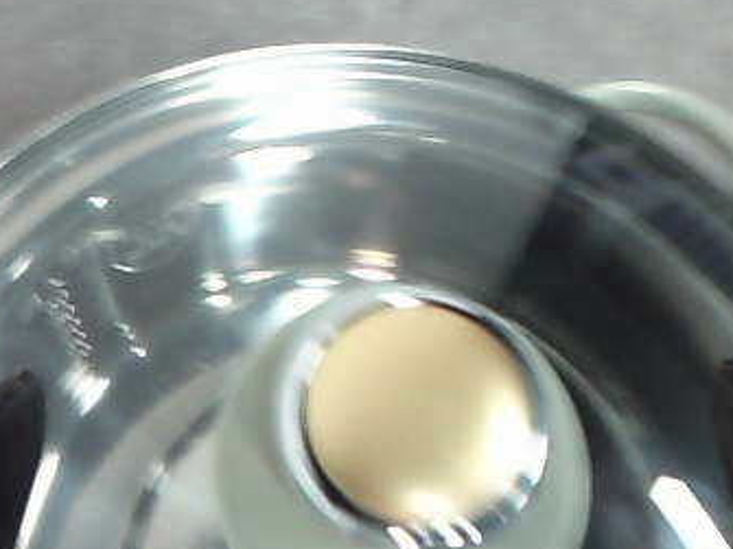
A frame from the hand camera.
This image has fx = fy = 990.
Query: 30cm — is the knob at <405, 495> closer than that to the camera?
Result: yes
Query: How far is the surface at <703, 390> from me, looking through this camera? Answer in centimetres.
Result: 27.7
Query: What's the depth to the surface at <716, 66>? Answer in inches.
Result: 18.0
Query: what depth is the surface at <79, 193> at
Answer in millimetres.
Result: 252
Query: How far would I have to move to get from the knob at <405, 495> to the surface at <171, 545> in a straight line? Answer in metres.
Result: 0.167
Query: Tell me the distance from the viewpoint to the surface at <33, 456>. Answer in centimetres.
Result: 12.9
